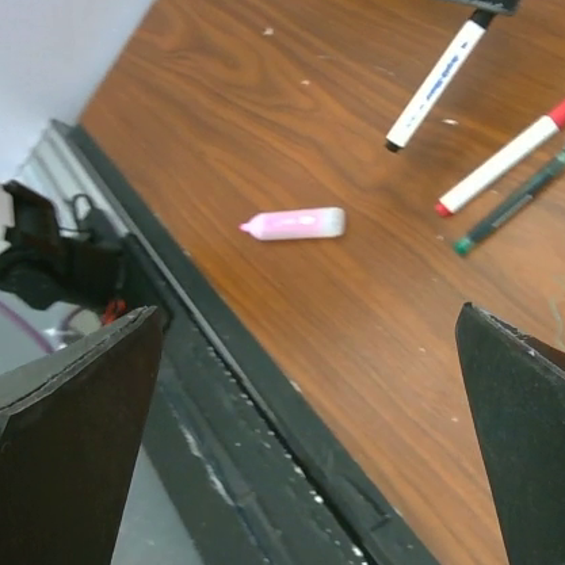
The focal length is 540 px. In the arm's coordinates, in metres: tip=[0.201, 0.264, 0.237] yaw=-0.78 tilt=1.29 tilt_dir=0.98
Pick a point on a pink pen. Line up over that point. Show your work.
Pink pen: pixel (325, 221)
Going straight down, the gripper lands at: (506, 390)
Offset right in the image ≈ -0.117 m
Offset up in the image ≈ 0.133 m
Image right, in the arm's axes = (cos(yaw), sin(yaw)) = (cos(-0.78), sin(-0.78)) = (0.711, -0.703)
Image up, in the arm's axes = (-sin(yaw), cos(yaw)) = (0.703, 0.711)
Move = offset right · image right + offset up · image up = -0.117 · (0.711, -0.703) + 0.133 · (0.703, 0.711) = (0.010, 0.177) m
Goal = tip + move = (0.201, 0.264) + (0.010, 0.177) = (0.211, 0.441) m
Length of the move = √(0.010² + 0.177²) = 0.177 m
Lined up before the move (within 0.02 m)? 0.177 ≥ 0.02, so no
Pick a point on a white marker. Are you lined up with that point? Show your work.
White marker: pixel (441, 76)
Going straight down, the gripper lands at: (506, 390)
Offset right in the image ≈ -0.001 m
Offset up in the image ≈ 0.187 m
Image right, in the arm's axes = (cos(yaw), sin(yaw)) = (cos(-0.78), sin(-0.78)) = (0.711, -0.703)
Image up, in the arm's axes = (-sin(yaw), cos(yaw)) = (0.703, 0.711)
Move = offset right · image right + offset up · image up = -0.001 · (0.711, -0.703) + 0.187 · (0.703, 0.711) = (0.131, 0.134) m
Goal = tip + move = (0.201, 0.264) + (0.131, 0.134) = (0.332, 0.398) m
Length of the move = √(0.131² + 0.134²) = 0.187 m
Lined up (within 0.02 m)? 0.187 ≥ 0.02, so no
